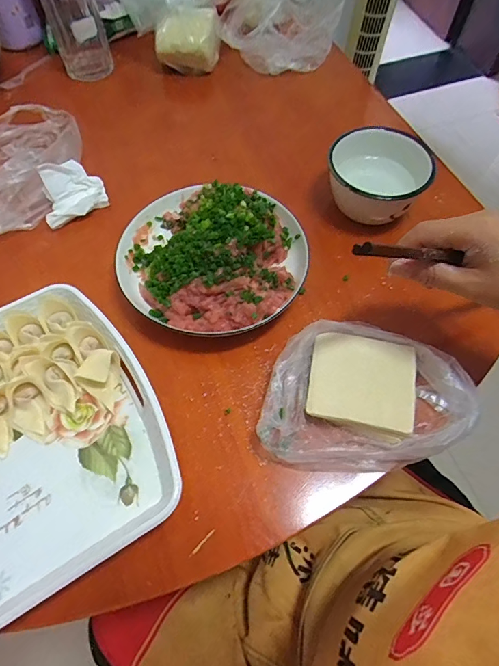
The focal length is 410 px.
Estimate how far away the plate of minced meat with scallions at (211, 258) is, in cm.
42.0
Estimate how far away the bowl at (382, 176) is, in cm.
46.1
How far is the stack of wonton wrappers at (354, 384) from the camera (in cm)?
37.8
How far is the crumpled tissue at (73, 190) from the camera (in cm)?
48.0
